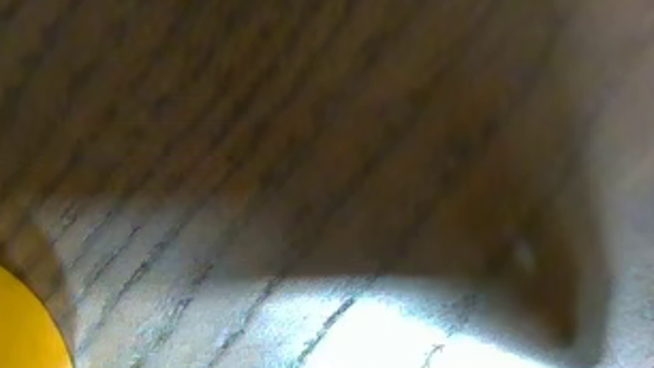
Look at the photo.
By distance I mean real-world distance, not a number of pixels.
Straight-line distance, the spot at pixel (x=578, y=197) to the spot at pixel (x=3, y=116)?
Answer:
Approximately 0.077 metres
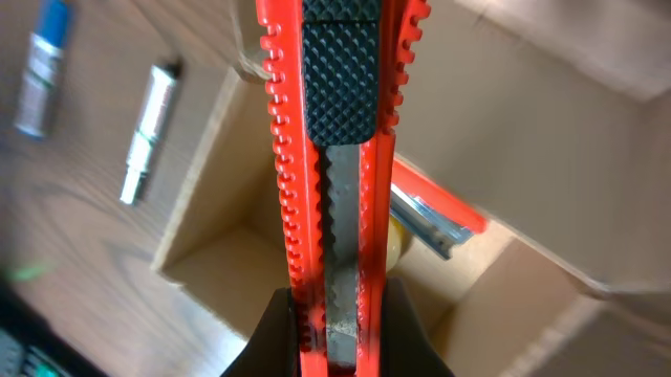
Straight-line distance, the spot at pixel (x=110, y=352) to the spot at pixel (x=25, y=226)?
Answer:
Approximately 0.174 metres
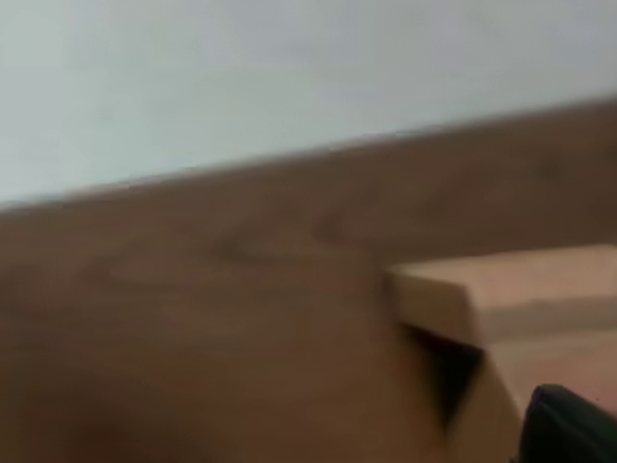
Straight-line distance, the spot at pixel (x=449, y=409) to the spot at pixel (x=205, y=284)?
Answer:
Approximately 0.206 metres
